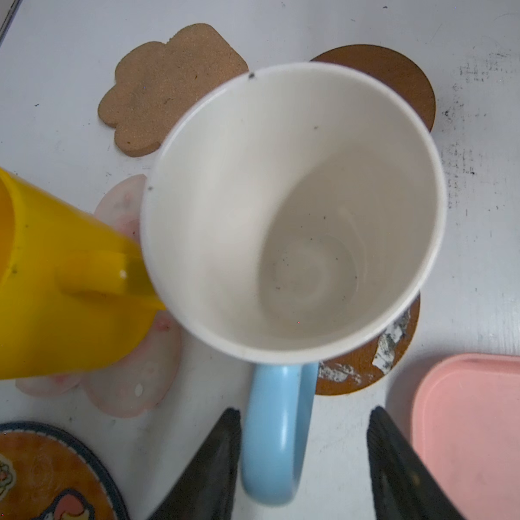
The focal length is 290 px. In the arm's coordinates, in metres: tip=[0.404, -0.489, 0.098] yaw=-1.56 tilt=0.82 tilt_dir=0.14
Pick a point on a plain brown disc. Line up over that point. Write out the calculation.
Plain brown disc: at (379, 62)
Where the gripper would land: (301, 419)
Error right in the image ≈ 0.050 m
Error up in the image ≈ 0.215 m
Image right, in the arm's axes = (cos(yaw), sin(yaw)) = (cos(-1.56), sin(-1.56)) = (0.011, -1.000)
Image up, in the arm's axes = (-sin(yaw), cos(yaw)) = (1.000, 0.011)
Move = error right × image right + error up × image up = 0.050 × (0.011, -1.000) + 0.215 × (1.000, 0.011) = (0.216, -0.048) m
Goal = tip + move = (0.404, -0.489) + (0.216, -0.048) = (0.620, -0.537) m
Distance to move = √(0.216² + (-0.048)²) = 0.221 m
Lined up to begin with (within 0.02 m)? 0.221 ≥ 0.02, so no
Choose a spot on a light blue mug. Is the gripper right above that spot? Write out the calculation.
Light blue mug: at (284, 141)
Where the gripper would land: (301, 419)
Error right in the image ≈ -0.003 m
Error up in the image ≈ 0.086 m
Image right, in the arm's axes = (cos(yaw), sin(yaw)) = (cos(-1.56), sin(-1.56)) = (0.011, -1.000)
Image up, in the arm's axes = (-sin(yaw), cos(yaw)) = (1.000, 0.011)
Move = error right × image right + error up × image up = -0.003 × (0.011, -1.000) + 0.086 × (1.000, 0.011) = (0.086, 0.004) m
Goal = tip + move = (0.404, -0.489) + (0.086, 0.004) = (0.490, -0.485) m
Distance to move = √(0.086² + 0.004²) = 0.086 m
Lined up (within 0.02 m)? 0.086 ≥ 0.02, so no
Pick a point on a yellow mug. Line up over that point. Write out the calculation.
Yellow mug: at (21, 293)
Where the gripper would land: (301, 419)
Error right in the image ≈ -0.096 m
Error up in the image ≈ 0.038 m
Image right, in the arm's axes = (cos(yaw), sin(yaw)) = (cos(-1.56), sin(-1.56)) = (0.011, -1.000)
Image up, in the arm's axes = (-sin(yaw), cos(yaw)) = (1.000, 0.011)
Move = error right × image right + error up × image up = -0.096 × (0.011, -1.000) + 0.038 × (1.000, 0.011) = (0.037, 0.096) m
Goal = tip + move = (0.404, -0.489) + (0.037, 0.096) = (0.441, -0.393) m
Distance to move = √(0.037² + 0.096²) = 0.103 m
Lined up to begin with (within 0.02 m)? 0.103 ≥ 0.02, so no
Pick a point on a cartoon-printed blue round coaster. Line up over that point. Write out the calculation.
Cartoon-printed blue round coaster: at (21, 472)
Where the gripper would land: (301, 419)
Error right in the image ≈ -0.179 m
Error up in the image ≈ -0.041 m
Image right, in the arm's axes = (cos(yaw), sin(yaw)) = (cos(-1.56), sin(-1.56)) = (0.011, -1.000)
Image up, in the arm's axes = (-sin(yaw), cos(yaw)) = (1.000, 0.011)
Move = error right × image right + error up × image up = -0.179 × (0.011, -1.000) + (-0.041) × (1.000, 0.011) = (-0.043, 0.179) m
Goal = tip + move = (0.404, -0.489) + (-0.043, 0.179) = (0.361, -0.310) m
Distance to move = √((-0.043)² + 0.179²) = 0.184 m
Lined up to begin with (within 0.02 m)? 0.184 ≥ 0.02, so no
